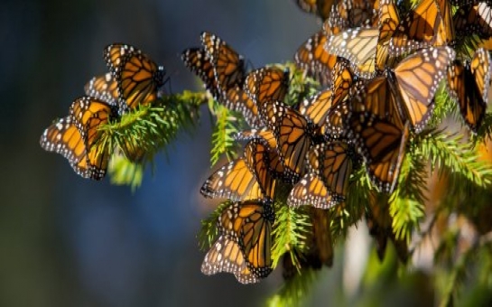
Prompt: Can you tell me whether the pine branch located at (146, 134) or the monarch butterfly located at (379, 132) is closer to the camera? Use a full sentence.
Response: Checking the pine branch located at (146, 134) against the monarch butterfly located at (379, 132), the one with less depth is the monarch butterfly.

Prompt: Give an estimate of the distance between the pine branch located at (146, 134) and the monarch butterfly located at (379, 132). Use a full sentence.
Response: The segment joining the pine branch located at (146, 134) and the monarch butterfly located at (379, 132) has a length of 8.7 in.

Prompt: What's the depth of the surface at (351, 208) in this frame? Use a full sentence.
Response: Relative to the camera, the surface at (351, 208) sits at a depth of 28.9 in.

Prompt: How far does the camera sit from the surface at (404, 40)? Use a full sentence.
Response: From where the picture was taken, the surface at (404, 40) is about 27.3 in away.

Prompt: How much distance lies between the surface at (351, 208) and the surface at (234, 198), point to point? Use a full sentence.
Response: A straight line from the surface at (351, 208) to the surface at (234, 198) would be 3.5 in long.

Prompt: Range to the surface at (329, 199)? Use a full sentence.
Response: The picture puts the surface at (329, 199) at a depth of 26.9 in.

